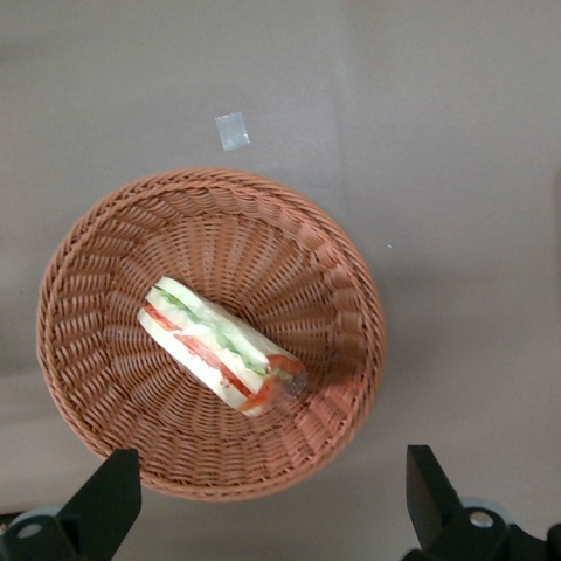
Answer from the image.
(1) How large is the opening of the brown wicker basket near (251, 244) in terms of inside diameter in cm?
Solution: 27.6
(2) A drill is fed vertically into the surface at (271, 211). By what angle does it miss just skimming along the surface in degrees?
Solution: 24
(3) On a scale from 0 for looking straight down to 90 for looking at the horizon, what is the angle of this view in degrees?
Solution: 9
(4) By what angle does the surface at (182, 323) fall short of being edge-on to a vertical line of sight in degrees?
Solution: 46
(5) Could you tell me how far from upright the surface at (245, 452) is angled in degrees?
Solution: 30
